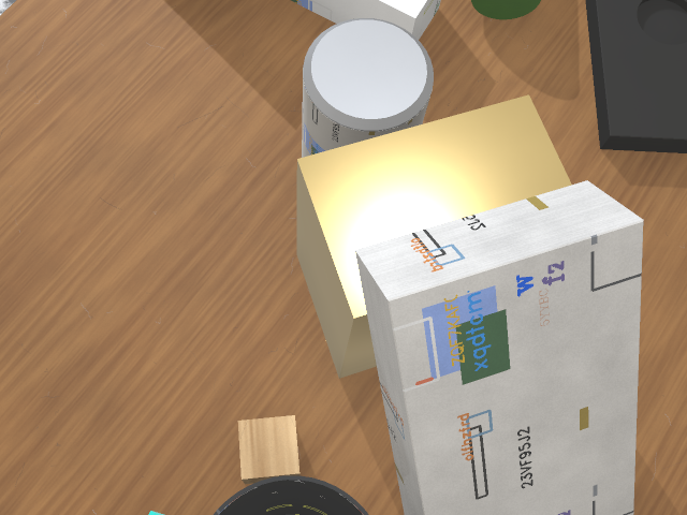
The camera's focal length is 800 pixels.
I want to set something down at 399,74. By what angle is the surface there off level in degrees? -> 0
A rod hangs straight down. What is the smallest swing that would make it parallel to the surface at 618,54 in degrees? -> 90
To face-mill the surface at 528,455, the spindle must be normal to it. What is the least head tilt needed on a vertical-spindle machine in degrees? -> 50
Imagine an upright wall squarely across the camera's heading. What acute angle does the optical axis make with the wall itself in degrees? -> 21
